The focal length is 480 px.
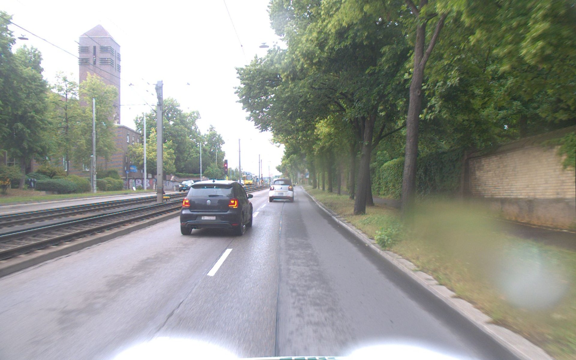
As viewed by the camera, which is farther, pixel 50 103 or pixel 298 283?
pixel 50 103

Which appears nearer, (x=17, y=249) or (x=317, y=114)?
(x=17, y=249)

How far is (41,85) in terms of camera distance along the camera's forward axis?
45267 millimetres

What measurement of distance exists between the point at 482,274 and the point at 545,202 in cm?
939

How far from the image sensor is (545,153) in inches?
580

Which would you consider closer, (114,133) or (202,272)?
(202,272)

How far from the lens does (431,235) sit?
1017 centimetres

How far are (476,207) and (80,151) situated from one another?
5629cm

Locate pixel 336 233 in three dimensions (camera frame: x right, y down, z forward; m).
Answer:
(1.26, 1.54, 13.91)

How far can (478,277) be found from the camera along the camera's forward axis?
22.2 ft

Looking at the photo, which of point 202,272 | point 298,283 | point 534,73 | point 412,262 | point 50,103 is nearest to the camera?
point 298,283

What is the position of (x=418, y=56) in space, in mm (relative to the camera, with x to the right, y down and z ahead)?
(2898, -2654, 11182)

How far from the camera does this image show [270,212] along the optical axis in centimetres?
2204

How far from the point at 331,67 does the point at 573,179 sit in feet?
34.1

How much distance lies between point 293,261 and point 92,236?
6128 millimetres

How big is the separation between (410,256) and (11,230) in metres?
11.3

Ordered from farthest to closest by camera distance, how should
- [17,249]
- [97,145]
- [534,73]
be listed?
1. [97,145]
2. [534,73]
3. [17,249]

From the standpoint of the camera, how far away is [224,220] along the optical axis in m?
11.9

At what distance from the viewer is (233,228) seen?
12.0 metres

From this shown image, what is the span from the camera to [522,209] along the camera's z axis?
16090mm

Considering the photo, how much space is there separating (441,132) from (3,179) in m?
36.2

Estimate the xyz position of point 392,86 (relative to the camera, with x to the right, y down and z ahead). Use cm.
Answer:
(336, -291, 1631)

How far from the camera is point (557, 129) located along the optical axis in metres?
14.4
